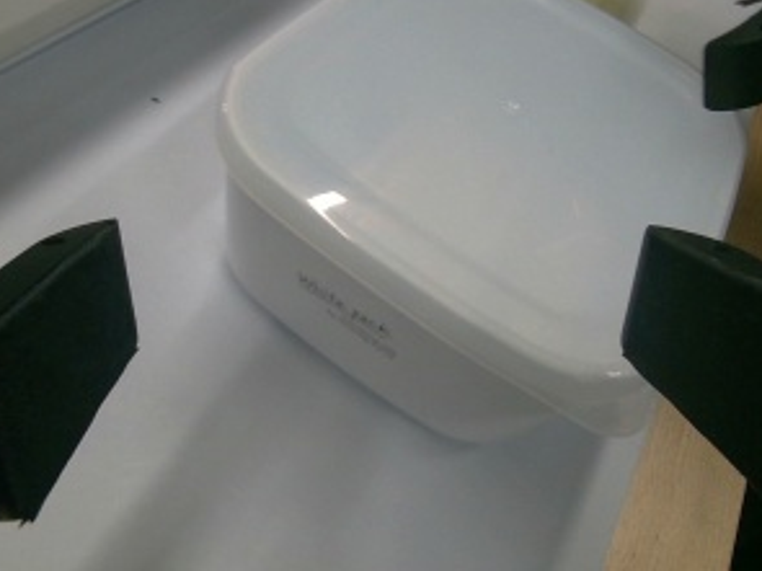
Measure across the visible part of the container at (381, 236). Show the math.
Real size ≈ 13.0 cm
Edges: (363, 381), (575, 0)
Size in pixels = √((575 − 363)² + (381 − 0)²) = 436 px
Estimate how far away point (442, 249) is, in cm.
11.3
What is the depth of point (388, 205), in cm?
11.6
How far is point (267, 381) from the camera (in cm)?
15.6
